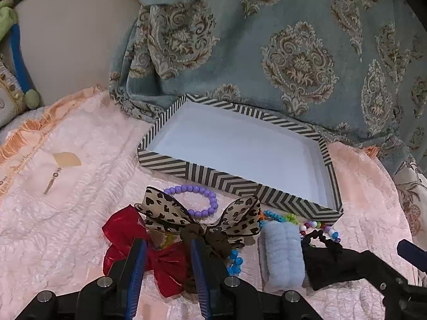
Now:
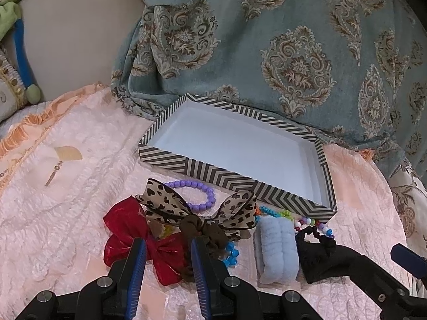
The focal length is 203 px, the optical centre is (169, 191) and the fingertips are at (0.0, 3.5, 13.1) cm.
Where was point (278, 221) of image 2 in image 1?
[284, 226]
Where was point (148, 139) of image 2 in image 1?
[147, 143]
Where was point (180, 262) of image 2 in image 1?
[182, 273]
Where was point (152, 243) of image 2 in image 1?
[153, 253]
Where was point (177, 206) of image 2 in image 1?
[178, 214]
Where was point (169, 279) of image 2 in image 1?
[170, 290]
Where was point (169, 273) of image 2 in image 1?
[170, 284]
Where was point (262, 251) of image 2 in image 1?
[267, 259]
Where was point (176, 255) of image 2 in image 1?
[178, 265]
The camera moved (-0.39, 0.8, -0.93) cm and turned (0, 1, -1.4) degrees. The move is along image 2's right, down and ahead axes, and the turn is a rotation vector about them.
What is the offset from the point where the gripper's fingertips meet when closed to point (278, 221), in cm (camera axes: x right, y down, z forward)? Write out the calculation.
Same point in image 1: (284, 226)
Lens distortion: too large to triangulate
Estimated depth ≈ 21.3 cm
Right of the camera ≈ 12.9 cm
Down from the camera ≈ 3.5 cm
From the fingertips = (right, down, depth) - fingertips = (12.9, 3.5, 21.3) - (0.0, 3.5, 13.1) = (12.9, 0.0, 8.2) cm
If I closed now, would that point be between the fingertips? no
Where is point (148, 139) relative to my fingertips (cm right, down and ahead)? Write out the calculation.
Same point in image 1: (147, 143)
Lens distortion: small
With the camera's turn undone = (147, 143) rotated by (0, -1, 1.4) degrees = (145, 142)
Shift in x = 145 - 148 = -3 px, too small to triangulate
Estimated depth ≈ 32.3 cm
Right of the camera ≈ -3.5 cm
Down from the camera ≈ -8.5 cm
From the fingertips = (right, down, depth) - fingertips = (-3.5, -8.5, 32.3) - (0.0, 3.5, 13.1) = (-3.5, -12.0, 19.2) cm
If I closed now, would that point be between the fingertips? no
